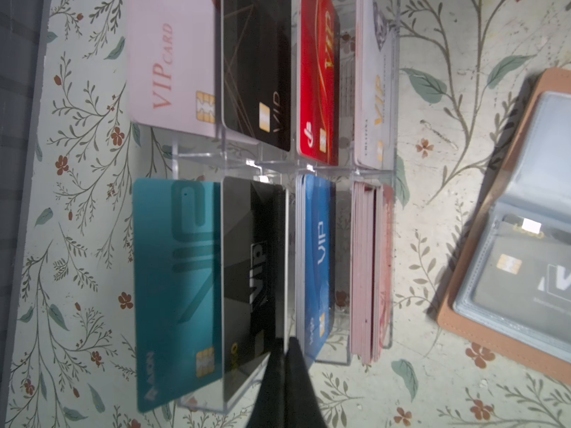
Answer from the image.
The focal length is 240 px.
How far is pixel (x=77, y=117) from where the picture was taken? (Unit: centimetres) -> Depth: 23.8 centimetres.
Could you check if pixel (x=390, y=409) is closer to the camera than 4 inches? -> no
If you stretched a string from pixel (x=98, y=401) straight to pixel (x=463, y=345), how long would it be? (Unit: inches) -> They're about 13.3 inches apart.
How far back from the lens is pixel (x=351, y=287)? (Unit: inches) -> About 5.0 inches from the camera.
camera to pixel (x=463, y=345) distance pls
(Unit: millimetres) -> 161 millimetres or so.
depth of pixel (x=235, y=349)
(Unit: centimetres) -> It's 10.6 centimetres away.
